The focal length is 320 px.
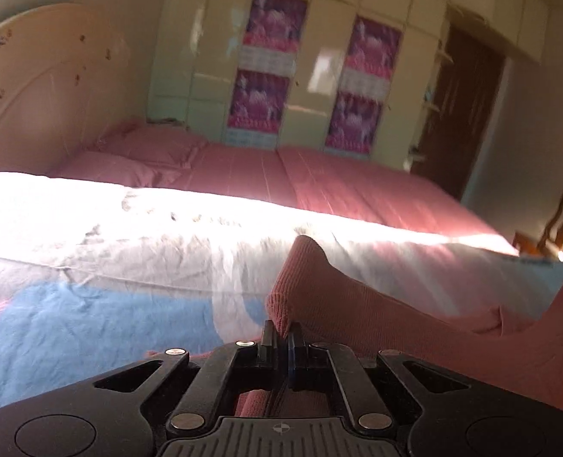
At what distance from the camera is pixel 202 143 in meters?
1.68

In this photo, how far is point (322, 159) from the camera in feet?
5.55

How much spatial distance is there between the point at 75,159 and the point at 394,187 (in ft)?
4.73

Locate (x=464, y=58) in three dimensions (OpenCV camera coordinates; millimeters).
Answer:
(1899, -1828, 2583)

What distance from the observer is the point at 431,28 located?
6.609 feet

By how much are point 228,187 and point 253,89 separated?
1299 mm

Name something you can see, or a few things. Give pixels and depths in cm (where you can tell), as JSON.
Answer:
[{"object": "cream curved headboard", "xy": [25, 93]}, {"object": "dark door", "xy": [461, 102], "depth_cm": 283.3}, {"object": "pink bed", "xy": [324, 179], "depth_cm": 134.8}]

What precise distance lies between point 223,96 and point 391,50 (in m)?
1.34

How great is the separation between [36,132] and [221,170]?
779mm

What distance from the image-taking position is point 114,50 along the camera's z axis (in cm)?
116.0

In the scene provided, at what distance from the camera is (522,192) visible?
8.452 feet

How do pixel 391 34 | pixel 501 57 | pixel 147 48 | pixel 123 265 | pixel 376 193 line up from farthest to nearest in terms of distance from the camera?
pixel 501 57 → pixel 391 34 → pixel 147 48 → pixel 376 193 → pixel 123 265

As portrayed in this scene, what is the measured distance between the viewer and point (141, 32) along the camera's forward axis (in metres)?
1.47

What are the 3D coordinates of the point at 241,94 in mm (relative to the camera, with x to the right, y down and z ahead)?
(-285, -965, 2136)

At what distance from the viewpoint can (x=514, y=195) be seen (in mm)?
2687

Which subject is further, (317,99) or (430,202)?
(317,99)

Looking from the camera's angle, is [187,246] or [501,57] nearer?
[187,246]

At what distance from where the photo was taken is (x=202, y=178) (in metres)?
1.19
